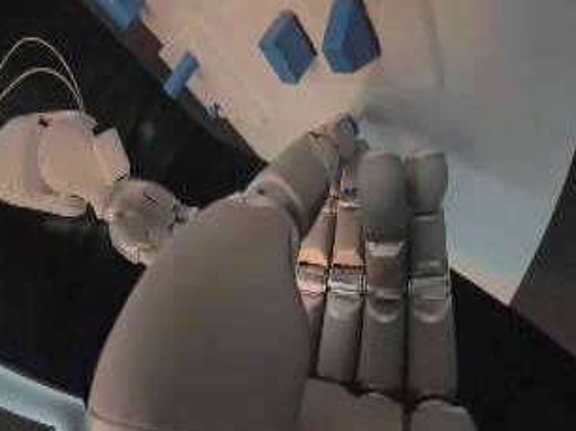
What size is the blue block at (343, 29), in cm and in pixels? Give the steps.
Physical span ≈ 1.9 cm
Endpoints: (333, 5), (359, 66)
Span in pixels = √((359 - 333)² + (66 - 5)²) = 66 px
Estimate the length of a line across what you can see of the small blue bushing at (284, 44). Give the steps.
Physical span ≈ 2.1 cm
Endpoints: (273, 25), (302, 73)
Span in pixels = √((302 - 273)² + (73 - 25)²) = 56 px
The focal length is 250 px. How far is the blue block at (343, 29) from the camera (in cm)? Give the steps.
Distance from the camera = focal length × physical span / span in pixels = 250 × 1.9 / 66 = 7.2 cm
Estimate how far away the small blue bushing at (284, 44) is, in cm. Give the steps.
Distance from the camera = focal length × physical span / span in pixels = 250 × 2.1 / 56 = 9.4 cm
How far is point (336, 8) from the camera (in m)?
0.071
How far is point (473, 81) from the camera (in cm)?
6.2
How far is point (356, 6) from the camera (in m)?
0.068
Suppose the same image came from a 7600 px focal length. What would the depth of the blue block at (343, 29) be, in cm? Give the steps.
Distance from the camera = focal length × physical span / span in pixels = 7600 × 1.9 / 66 = 218.8 cm
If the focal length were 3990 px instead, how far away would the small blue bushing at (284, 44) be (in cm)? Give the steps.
Distance from the camera = focal length × physical span / span in pixels = 3990 × 2.1 / 56 = 149.6 cm
